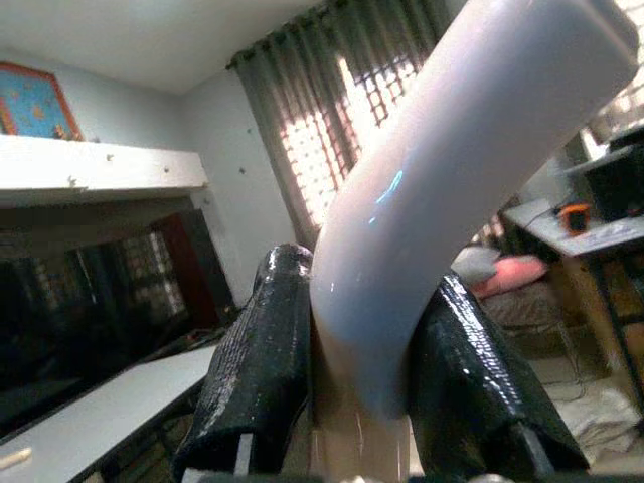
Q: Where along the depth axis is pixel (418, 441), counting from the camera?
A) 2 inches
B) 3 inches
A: B
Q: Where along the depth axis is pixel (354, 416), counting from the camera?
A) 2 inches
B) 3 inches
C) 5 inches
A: B
